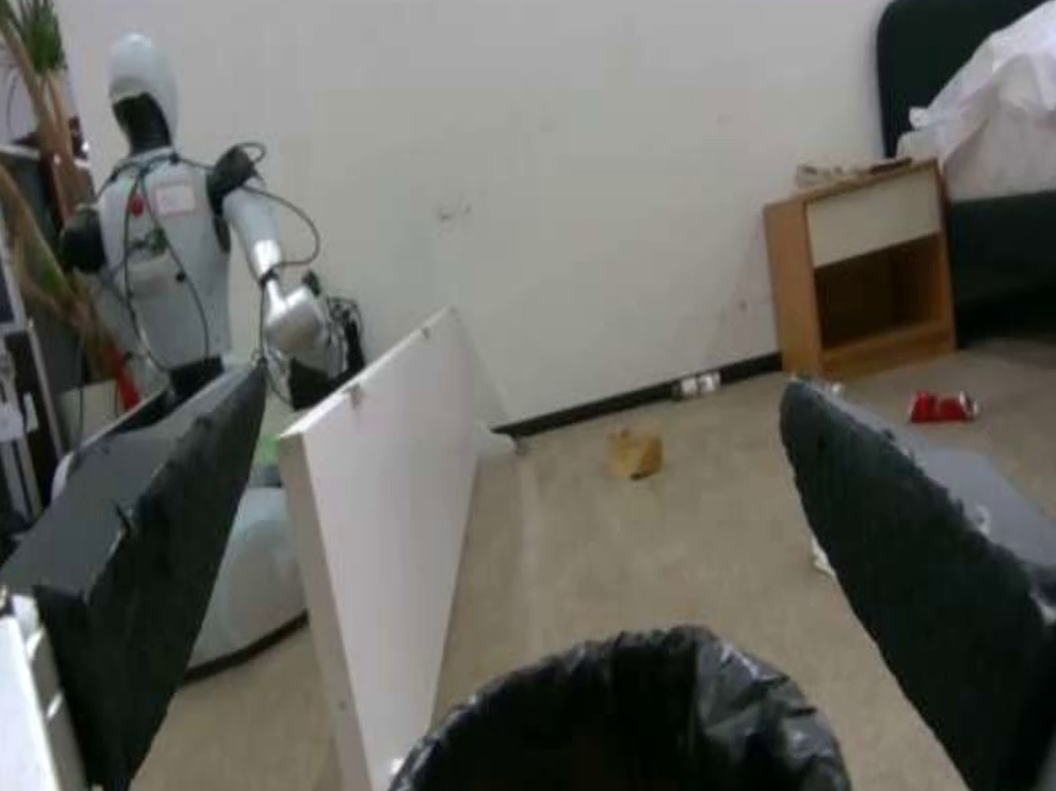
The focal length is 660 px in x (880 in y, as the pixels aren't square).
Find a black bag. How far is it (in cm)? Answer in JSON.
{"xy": [652, 729], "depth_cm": 45.1}
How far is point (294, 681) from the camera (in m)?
1.227
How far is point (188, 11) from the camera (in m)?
2.316
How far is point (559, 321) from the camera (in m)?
2.320
